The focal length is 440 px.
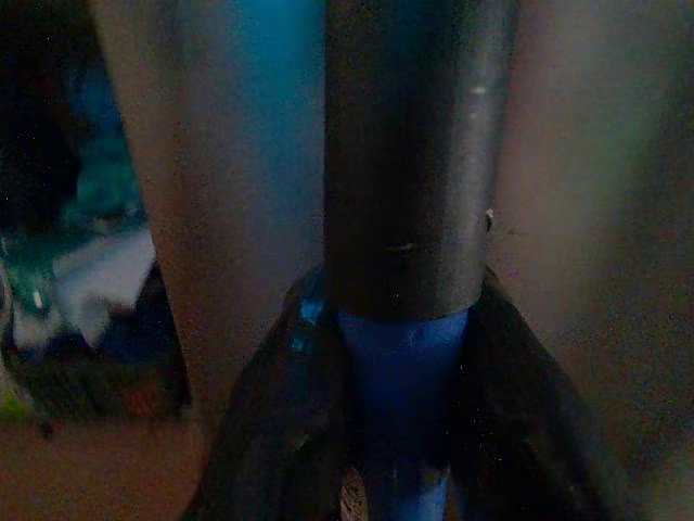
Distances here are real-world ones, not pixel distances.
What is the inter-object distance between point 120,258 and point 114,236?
0.040 meters

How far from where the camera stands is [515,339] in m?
0.063

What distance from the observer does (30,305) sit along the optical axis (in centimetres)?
53.3

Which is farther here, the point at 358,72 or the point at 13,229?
the point at 13,229

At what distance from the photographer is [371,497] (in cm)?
7.9

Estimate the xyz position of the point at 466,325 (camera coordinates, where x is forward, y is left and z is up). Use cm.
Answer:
(6.7, -1.9, -1.1)

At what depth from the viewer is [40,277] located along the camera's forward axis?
1.738 feet

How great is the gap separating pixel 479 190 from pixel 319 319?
0.099 ft

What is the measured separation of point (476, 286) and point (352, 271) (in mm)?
19

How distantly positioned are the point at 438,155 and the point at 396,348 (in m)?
0.028

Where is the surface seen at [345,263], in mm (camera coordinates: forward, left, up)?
(62, 0, -1)

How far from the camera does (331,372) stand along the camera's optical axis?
0.201 feet

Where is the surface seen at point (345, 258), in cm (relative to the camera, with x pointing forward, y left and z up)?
(6.1, 0.0, 0.0)

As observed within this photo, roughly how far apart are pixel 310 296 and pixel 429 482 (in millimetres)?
41

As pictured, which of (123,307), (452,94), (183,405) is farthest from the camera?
(183,405)

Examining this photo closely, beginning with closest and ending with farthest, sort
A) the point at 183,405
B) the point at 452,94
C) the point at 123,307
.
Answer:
the point at 452,94
the point at 123,307
the point at 183,405

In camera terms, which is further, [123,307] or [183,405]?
[183,405]

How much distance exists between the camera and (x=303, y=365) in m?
0.061

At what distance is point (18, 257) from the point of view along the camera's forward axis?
55.3 centimetres

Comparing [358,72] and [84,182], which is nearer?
[358,72]

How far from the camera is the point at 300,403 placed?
2.25 inches

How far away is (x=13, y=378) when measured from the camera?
2.406ft
